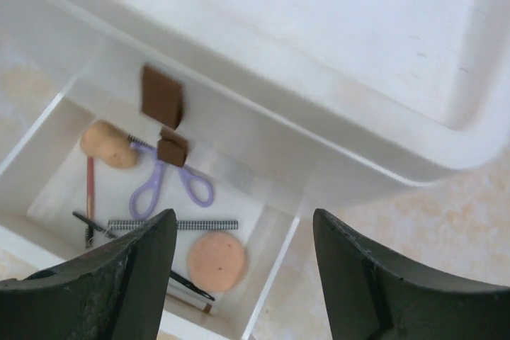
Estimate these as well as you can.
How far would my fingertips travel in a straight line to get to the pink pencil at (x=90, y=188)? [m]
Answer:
Around 0.230 meters, I'd say.
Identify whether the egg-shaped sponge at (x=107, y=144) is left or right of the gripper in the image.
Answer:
Left for the egg-shaped sponge at (x=107, y=144).
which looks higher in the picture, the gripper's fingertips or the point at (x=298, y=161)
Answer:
The point at (x=298, y=161) is higher in the picture.
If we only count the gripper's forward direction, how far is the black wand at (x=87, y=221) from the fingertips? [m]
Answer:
It's 0.076 meters.
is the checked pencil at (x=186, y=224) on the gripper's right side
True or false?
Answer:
false
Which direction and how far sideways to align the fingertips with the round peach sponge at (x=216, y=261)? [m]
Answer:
Around 0.032 meters left.
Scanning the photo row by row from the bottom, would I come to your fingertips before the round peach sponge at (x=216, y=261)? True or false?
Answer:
False.
